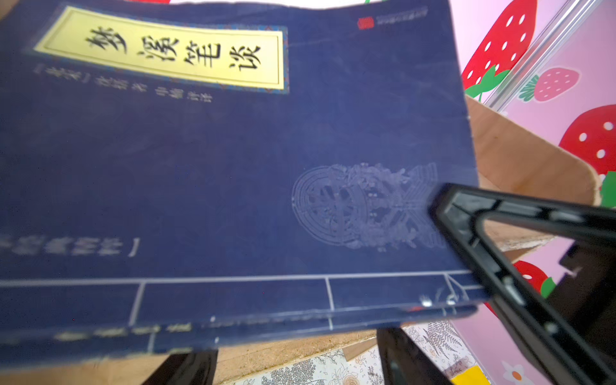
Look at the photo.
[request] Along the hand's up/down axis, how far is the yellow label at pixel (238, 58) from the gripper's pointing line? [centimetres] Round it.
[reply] 10 centimetres up
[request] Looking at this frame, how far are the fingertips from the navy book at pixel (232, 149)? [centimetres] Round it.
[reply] 8 centimetres
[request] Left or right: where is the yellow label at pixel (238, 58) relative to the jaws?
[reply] left
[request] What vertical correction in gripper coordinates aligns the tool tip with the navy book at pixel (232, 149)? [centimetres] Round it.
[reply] 7 centimetres up
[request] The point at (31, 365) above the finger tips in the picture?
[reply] no
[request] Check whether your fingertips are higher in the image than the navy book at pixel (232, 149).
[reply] no
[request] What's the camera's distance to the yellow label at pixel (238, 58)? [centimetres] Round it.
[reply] 11 centimetres
